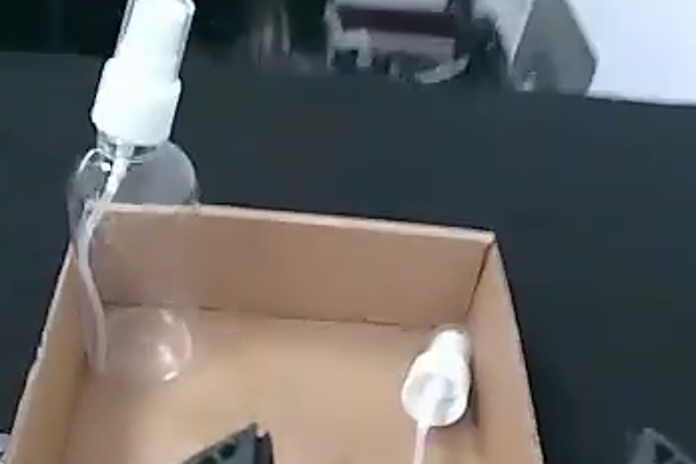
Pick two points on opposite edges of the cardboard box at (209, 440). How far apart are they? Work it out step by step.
Real size ≈ 15.3 cm
Edges: (14, 428), (543, 463)
Size in the image = sqrt((543 - 14)^2 + (463 - 428)^2) = 530 px
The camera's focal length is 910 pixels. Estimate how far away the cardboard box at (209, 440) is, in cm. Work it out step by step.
Distance = focal length * real size / size in the image = 910 * 15.3 / 530 = 26.3 cm
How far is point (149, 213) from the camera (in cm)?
28.9
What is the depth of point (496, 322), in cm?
31.5
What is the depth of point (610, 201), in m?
0.409
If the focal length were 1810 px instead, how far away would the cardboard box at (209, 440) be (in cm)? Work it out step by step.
Distance = focal length * real size / size in the image = 1810 * 15.3 / 530 = 52.3 cm
